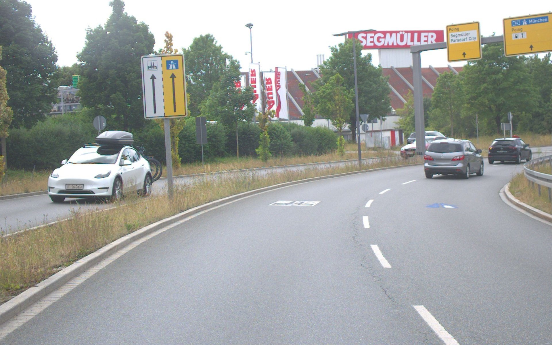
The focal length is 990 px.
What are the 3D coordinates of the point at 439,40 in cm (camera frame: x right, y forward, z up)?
(918, 5484, 712)

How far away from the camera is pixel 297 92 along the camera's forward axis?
7857cm

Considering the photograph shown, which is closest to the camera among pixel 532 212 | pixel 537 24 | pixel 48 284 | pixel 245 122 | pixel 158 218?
pixel 48 284

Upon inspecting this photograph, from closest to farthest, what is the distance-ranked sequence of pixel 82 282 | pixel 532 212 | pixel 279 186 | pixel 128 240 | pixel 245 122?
pixel 82 282 < pixel 128 240 < pixel 532 212 < pixel 279 186 < pixel 245 122

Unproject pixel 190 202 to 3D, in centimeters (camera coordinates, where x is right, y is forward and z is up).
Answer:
(-196, 2314, -79)

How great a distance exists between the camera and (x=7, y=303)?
9.29m

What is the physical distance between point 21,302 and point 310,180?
1105 inches

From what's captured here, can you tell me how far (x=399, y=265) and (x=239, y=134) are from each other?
2225 inches

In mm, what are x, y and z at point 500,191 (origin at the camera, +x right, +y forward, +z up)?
(7343, 31883, -706)

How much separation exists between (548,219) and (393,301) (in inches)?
469

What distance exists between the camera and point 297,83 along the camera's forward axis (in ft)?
258

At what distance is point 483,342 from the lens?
799 centimetres

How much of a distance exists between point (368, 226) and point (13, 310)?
11171mm

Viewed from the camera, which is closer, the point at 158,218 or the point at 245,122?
the point at 158,218

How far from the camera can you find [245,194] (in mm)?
27709

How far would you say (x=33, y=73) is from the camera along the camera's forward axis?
44.7 metres

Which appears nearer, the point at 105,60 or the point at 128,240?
the point at 128,240

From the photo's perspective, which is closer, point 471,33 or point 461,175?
point 461,175

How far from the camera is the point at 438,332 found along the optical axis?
8332 mm

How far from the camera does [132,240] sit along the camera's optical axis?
1479 centimetres

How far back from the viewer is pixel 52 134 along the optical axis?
49.8 meters

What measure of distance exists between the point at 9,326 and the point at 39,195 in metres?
22.7

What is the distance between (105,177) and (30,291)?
17887 millimetres
